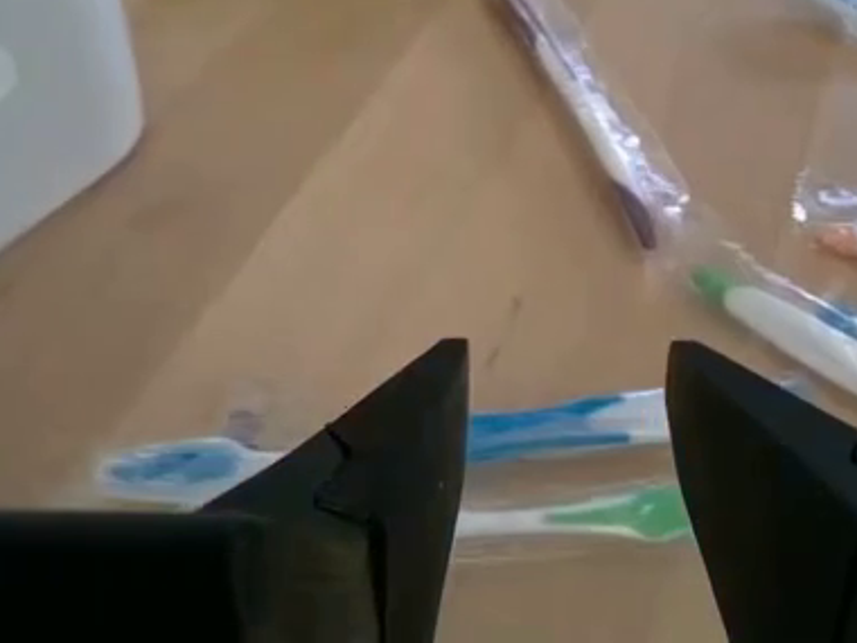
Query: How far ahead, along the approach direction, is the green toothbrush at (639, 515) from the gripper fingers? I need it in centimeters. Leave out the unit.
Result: 5.1
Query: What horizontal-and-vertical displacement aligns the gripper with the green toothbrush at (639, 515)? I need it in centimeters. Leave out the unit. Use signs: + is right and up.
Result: 2.5, -7.0
